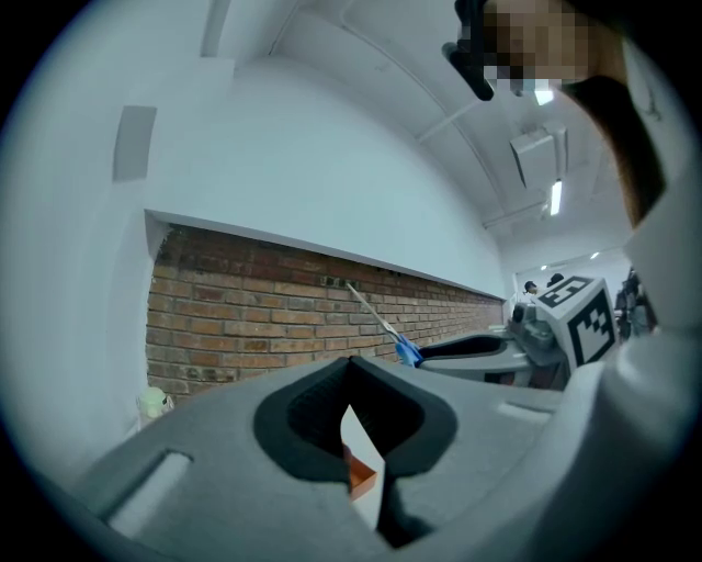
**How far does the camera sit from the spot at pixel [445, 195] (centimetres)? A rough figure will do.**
161 centimetres.

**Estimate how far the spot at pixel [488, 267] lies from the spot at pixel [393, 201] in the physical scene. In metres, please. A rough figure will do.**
2.46 metres.

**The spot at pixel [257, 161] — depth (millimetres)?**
517 millimetres.

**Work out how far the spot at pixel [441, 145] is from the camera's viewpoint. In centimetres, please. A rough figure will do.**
164 centimetres.

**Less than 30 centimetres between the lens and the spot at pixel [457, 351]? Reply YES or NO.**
YES.

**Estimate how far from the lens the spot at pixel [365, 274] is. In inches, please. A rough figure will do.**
36 inches.

